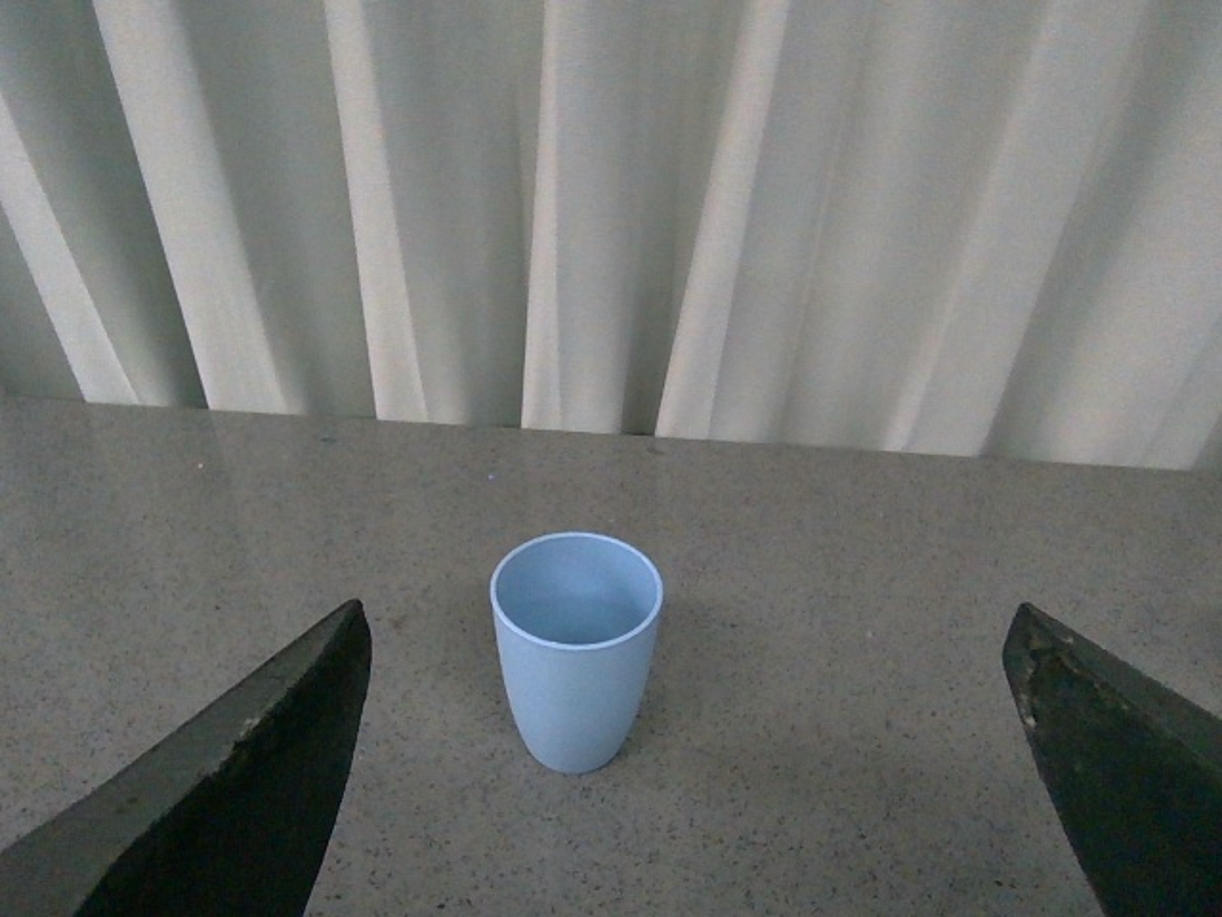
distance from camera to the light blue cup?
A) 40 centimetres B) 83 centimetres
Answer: A
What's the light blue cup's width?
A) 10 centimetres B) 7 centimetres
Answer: B
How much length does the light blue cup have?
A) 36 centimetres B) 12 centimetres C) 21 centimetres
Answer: B
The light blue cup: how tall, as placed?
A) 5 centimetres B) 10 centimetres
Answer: B
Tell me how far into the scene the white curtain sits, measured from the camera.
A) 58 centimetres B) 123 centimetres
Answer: A
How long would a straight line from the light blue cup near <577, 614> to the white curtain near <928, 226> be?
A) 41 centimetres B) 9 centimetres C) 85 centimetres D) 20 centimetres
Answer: A
